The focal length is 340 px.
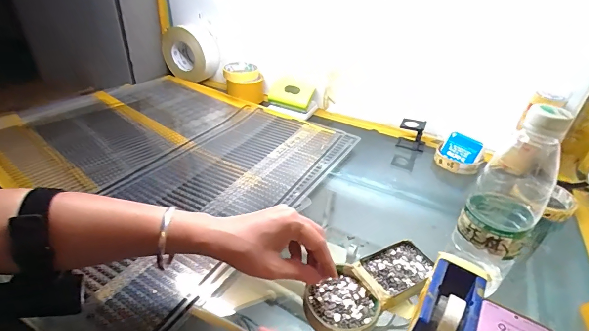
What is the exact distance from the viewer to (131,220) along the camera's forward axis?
1.005ft

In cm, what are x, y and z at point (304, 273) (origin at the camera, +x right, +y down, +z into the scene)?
(1.0, 10.9, 34.2)

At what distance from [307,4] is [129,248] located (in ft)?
2.90

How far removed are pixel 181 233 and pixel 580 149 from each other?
711 mm

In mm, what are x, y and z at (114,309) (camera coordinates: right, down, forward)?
(-186, 149, 353)

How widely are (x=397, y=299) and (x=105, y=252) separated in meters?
0.30

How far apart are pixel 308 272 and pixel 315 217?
2.795 ft

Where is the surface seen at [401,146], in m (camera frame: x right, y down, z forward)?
(0.217, -0.039, 0.690)

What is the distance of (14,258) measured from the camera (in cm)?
27.8

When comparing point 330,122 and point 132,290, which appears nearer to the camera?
point 132,290

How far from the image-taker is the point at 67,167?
0.58 m

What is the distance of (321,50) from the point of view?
43.71 inches

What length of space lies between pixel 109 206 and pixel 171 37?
72.6 centimetres

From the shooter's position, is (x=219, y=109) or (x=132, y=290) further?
(x=219, y=109)

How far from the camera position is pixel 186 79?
0.98 m

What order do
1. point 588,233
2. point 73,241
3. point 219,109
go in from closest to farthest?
point 73,241
point 588,233
point 219,109

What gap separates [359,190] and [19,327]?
70.0 cm

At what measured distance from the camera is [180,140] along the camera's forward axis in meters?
0.67

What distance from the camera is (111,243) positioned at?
0.30 metres

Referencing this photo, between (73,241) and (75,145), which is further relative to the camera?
(75,145)

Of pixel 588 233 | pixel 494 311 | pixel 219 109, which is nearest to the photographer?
pixel 494 311

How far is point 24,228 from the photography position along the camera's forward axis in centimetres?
27.5

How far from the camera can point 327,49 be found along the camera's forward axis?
1111 millimetres
